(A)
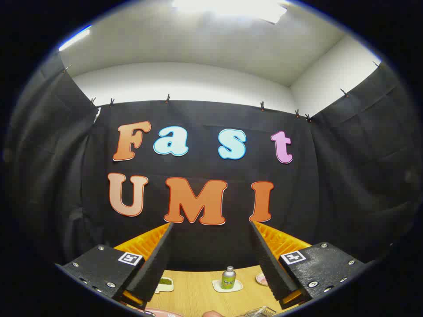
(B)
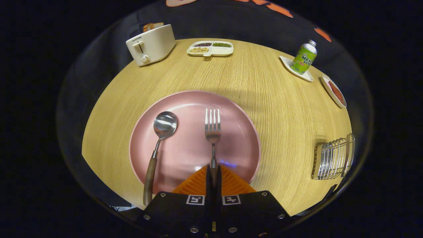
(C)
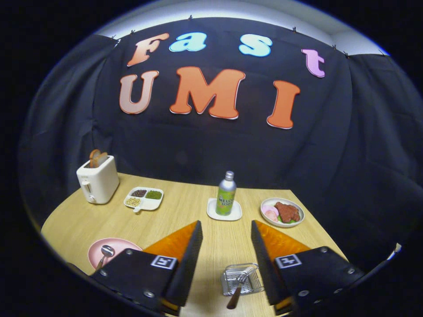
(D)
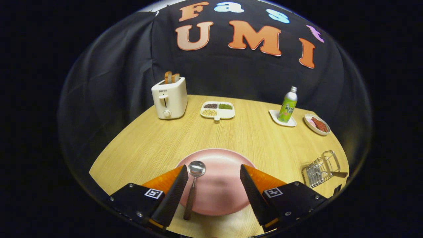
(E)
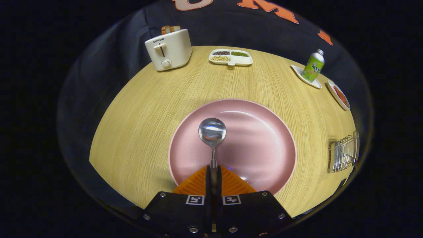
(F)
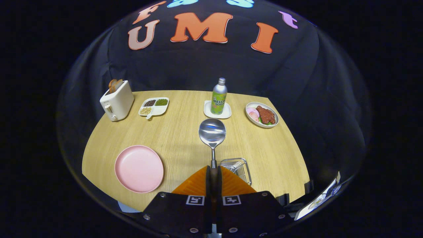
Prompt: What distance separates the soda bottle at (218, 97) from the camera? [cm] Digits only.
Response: 44.8

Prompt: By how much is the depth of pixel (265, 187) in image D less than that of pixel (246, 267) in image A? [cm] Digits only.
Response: 54.6

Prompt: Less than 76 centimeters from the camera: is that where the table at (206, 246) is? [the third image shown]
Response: yes

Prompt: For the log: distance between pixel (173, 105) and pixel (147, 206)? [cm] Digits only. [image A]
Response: 83.5

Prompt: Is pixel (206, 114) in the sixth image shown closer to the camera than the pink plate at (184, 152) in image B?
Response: no

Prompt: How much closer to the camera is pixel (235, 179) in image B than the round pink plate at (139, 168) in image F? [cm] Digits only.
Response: 17.8

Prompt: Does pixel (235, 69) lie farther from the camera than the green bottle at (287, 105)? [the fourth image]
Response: yes

